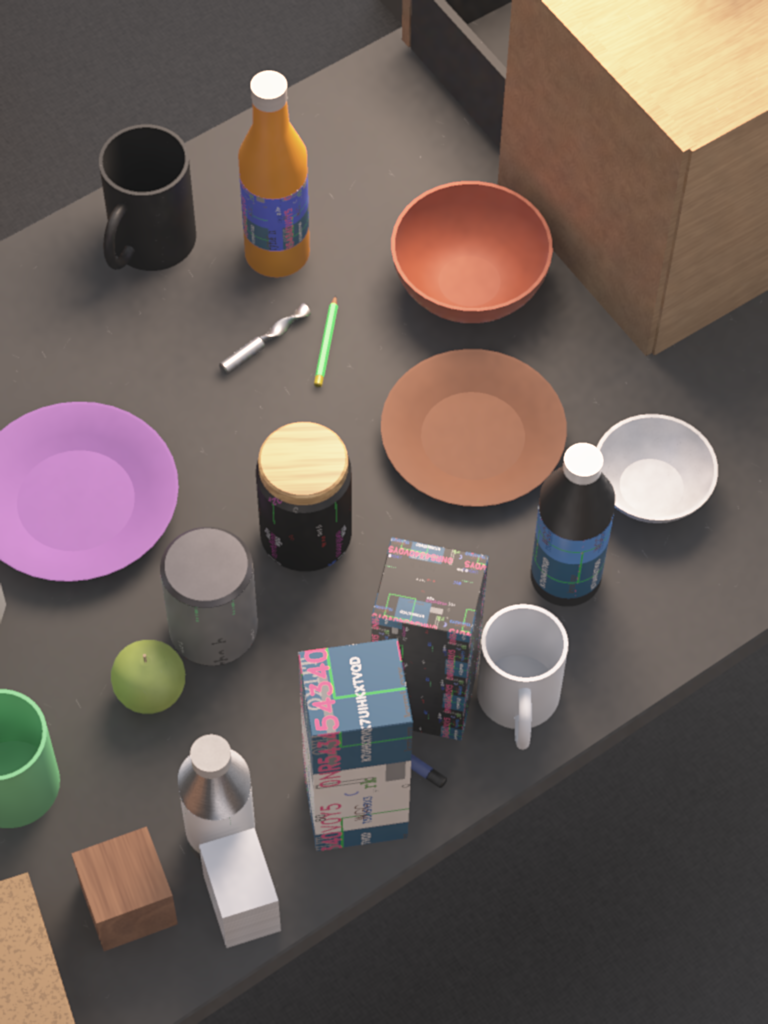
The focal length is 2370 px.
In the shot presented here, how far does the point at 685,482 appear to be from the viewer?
2056mm

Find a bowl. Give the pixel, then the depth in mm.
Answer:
[471,251], 2181 mm

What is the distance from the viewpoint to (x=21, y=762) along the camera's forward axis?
1918 millimetres

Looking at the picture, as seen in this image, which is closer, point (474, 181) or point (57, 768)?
point (57, 768)

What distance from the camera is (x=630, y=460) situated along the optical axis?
2.07 metres

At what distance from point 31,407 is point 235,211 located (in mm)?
278

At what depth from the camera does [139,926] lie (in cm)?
182.8

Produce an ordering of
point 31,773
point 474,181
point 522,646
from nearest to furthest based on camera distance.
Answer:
point 31,773
point 522,646
point 474,181

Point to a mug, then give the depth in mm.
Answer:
[521, 656], 1971 mm

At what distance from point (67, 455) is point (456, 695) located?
1.423 feet

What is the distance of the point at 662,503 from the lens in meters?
2.05

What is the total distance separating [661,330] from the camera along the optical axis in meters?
2.10

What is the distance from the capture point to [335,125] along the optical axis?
2.26 metres

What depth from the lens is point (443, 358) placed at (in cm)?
210.4

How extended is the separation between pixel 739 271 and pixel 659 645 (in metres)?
0.36

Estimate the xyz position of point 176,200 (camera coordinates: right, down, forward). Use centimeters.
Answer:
(-18.4, -27.6, 210.2)

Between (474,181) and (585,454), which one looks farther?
(474,181)

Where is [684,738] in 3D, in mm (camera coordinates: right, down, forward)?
(365, 275, 2882)

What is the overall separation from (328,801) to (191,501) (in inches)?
14.06
